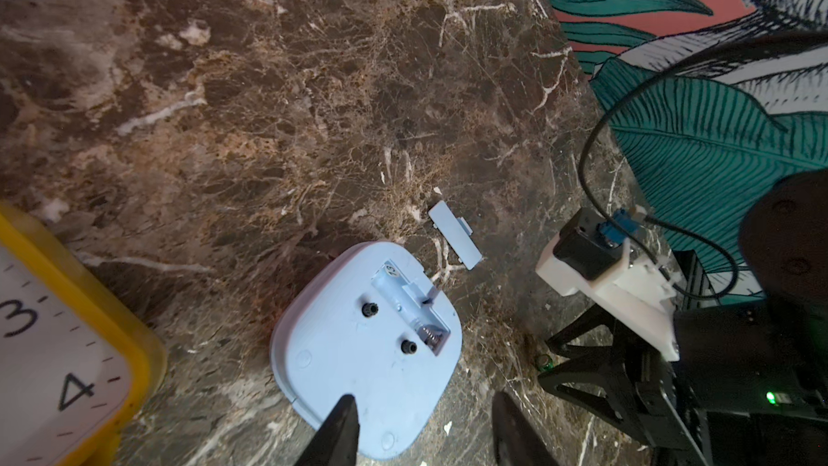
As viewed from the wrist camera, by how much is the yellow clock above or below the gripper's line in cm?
up by 0.3 cm
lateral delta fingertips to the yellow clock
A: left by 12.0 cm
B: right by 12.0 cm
A
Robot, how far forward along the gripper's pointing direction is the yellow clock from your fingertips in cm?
1.5 cm
